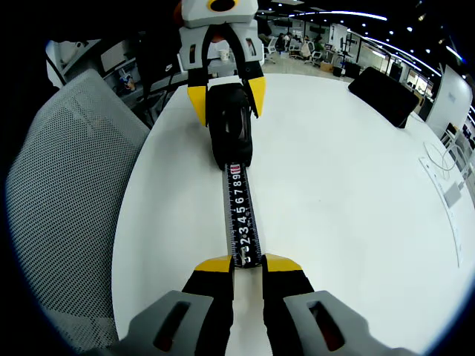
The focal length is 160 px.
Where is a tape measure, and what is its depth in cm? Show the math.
Pixel: (241, 220)
Endpoints: (228, 217), (253, 213)
Size in the image = √((253 - 228)² + (217 - 213)²) = 25 px
Real size ≈ 2.3 cm
Distance = focal length · real size / size in the image = 160 · 2.3 / 25 = 14.7 cm
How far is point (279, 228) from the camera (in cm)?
14.0
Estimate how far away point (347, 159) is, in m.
0.19
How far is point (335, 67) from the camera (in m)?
2.85
